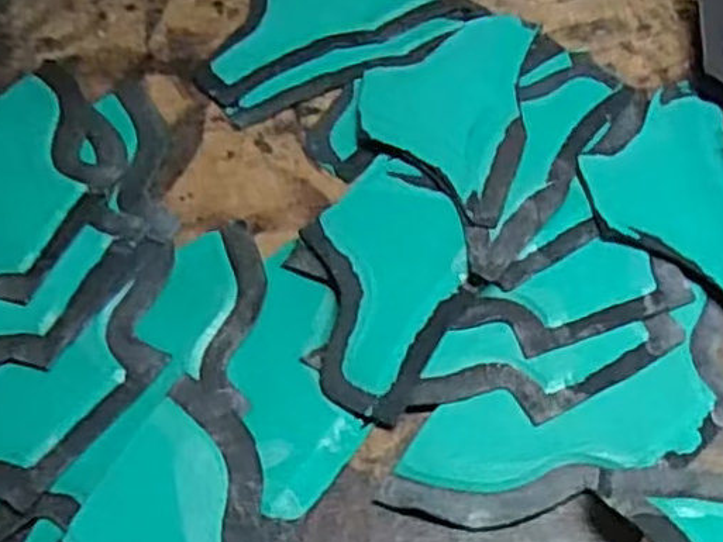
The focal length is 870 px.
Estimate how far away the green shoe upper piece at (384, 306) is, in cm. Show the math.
Edges: (382, 157), (382, 425)
Actual size: about 11.5 cm
Apparent size = 425 - 157 = 268 px
Distance from the camera = focal length * actual size / apparent size = 870 * 11.5 / 268 = 37.3 cm
